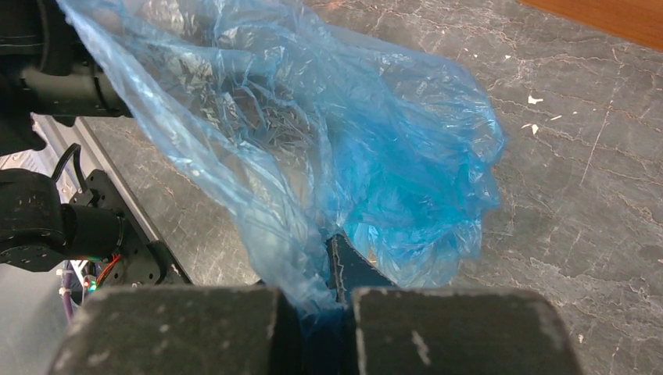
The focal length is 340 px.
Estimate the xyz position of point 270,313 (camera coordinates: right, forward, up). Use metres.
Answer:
(-0.006, 0.033, -0.012)

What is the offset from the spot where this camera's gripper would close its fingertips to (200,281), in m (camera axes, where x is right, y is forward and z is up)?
(-0.138, 0.215, -0.084)

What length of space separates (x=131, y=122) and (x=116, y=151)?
45 millimetres

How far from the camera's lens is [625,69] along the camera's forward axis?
25.7cm

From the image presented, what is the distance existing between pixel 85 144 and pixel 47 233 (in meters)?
0.224

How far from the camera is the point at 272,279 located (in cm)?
8.3

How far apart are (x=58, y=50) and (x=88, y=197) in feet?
1.054

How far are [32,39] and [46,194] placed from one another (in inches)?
8.23

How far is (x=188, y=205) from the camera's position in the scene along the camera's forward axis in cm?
39.2

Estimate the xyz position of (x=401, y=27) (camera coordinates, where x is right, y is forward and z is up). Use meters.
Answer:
(0.071, 0.335, 0.160)

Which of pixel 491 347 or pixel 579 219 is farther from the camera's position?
pixel 579 219

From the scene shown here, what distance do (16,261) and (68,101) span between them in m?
0.198

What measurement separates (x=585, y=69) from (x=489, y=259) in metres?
0.171

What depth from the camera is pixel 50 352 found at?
424mm

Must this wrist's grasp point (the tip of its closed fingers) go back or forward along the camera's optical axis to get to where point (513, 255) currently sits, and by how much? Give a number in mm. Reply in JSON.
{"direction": "forward", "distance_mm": 111}

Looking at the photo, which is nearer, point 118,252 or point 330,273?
point 330,273

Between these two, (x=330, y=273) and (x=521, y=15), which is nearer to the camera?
(x=330, y=273)

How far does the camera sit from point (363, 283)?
3.12 inches

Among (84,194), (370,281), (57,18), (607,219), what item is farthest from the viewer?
(84,194)

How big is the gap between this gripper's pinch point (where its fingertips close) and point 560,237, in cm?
20.3

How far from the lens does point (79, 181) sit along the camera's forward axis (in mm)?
459

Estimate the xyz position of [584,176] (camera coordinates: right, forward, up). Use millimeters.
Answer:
(192, 253, 9)

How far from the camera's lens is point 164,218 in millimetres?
402

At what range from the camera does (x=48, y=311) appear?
0.441 metres

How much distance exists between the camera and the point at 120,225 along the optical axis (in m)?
0.405

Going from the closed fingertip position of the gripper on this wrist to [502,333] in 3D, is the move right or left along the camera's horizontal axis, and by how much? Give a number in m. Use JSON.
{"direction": "right", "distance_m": 0.017}

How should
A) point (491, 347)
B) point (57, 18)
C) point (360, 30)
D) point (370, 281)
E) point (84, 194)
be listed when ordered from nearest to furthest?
point (491, 347), point (370, 281), point (57, 18), point (360, 30), point (84, 194)
